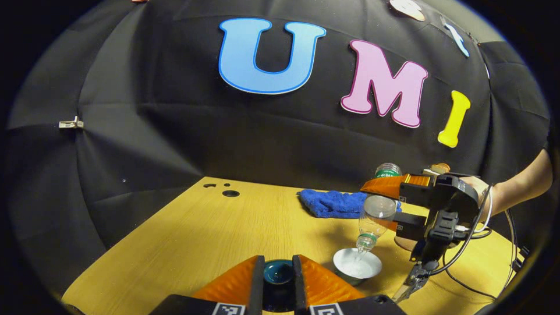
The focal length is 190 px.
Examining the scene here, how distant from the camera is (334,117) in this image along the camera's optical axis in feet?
1.907

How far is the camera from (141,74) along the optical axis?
1.530 feet

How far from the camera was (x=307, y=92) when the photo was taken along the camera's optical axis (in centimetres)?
54.8

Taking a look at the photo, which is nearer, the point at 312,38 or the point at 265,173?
the point at 312,38

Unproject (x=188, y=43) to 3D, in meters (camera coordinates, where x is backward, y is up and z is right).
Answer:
(-0.451, 0.447, -0.300)

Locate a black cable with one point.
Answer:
(460, 279)

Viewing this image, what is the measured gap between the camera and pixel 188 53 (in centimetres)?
46.7

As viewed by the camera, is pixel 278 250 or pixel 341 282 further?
pixel 278 250

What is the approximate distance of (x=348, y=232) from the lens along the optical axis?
402 mm

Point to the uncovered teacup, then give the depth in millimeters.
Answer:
(357, 264), 221 millimeters

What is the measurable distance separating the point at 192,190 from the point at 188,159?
14.5cm

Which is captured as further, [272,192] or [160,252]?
[272,192]

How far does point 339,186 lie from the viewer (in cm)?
68.7

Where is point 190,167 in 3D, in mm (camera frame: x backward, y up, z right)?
(-644, -41, -343)

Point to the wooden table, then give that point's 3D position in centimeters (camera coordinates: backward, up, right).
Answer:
[181, 244], at (-27.2, -18.2, -18.5)

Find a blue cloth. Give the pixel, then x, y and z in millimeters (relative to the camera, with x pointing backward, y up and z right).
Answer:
[329,202], at (-497, -145, 143)

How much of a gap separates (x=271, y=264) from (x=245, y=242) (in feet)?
0.793

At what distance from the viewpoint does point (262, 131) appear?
23.50 inches

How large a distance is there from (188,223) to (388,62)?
2.728 feet

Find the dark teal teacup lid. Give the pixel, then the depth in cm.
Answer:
(279, 273), 10.7 cm

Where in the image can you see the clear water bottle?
(376,216)

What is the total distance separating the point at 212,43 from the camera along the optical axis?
1.515 feet

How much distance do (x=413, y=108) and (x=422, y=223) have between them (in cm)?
56.5
